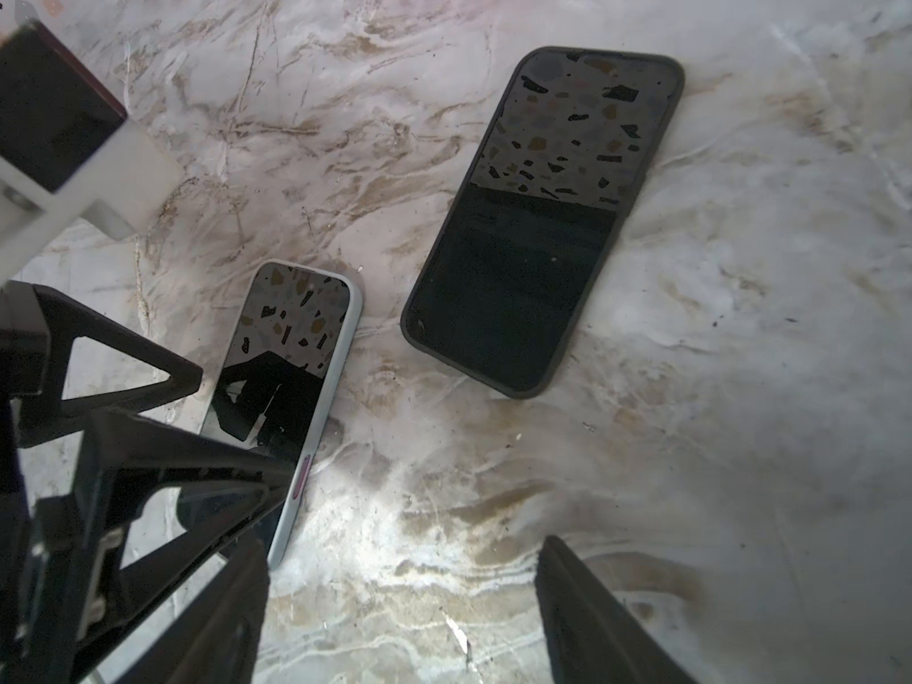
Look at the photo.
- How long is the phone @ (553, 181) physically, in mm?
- About 149 mm.
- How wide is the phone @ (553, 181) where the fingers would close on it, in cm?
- Approximately 7 cm.
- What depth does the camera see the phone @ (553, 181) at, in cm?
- 17 cm, roughly.
